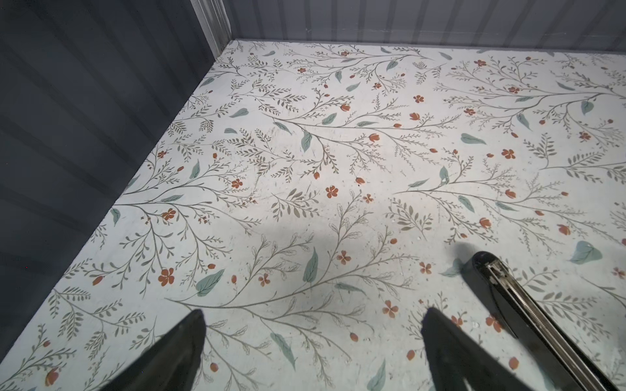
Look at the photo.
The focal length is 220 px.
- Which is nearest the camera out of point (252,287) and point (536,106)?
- Point (252,287)
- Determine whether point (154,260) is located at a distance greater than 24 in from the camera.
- No
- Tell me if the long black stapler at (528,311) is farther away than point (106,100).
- No
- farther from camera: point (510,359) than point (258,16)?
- No
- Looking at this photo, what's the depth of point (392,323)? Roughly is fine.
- 8 in
